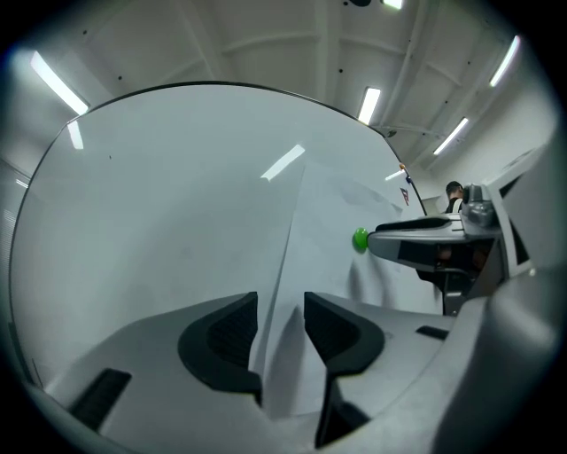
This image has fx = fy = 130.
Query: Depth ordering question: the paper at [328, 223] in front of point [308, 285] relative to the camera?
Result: no
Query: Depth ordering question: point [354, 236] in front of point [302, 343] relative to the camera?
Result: no
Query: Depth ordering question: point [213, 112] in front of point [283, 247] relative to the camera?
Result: no
